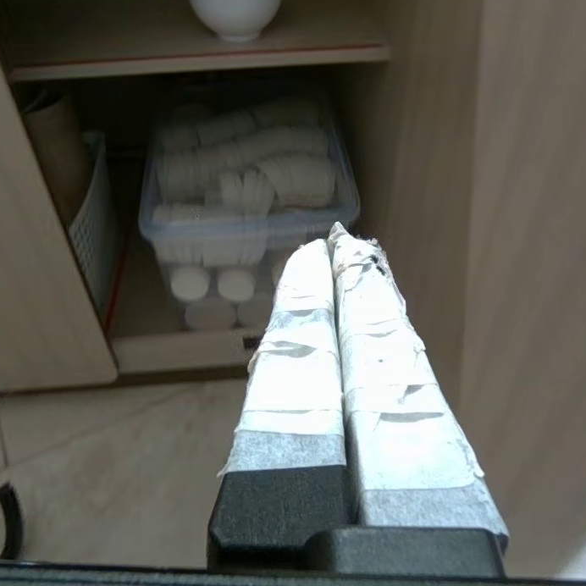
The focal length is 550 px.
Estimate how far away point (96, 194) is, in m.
0.853
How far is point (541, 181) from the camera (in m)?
0.355
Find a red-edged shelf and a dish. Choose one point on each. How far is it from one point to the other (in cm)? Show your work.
Red-edged shelf: pixel (200, 57), depth ≈ 62.6 cm
Dish: pixel (234, 7), depth ≈ 60.8 cm
Gap across the image ≈ 6.4 cm
Depth gap = 62.6 − 60.8 = 1.8 cm
Distance = √(gap across the image² + depth gap²) = √(6.4² + 1.8²) = 6.6 cm
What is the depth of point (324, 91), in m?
0.991
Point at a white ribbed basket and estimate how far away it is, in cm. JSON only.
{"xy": [96, 223], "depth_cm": 86.7}
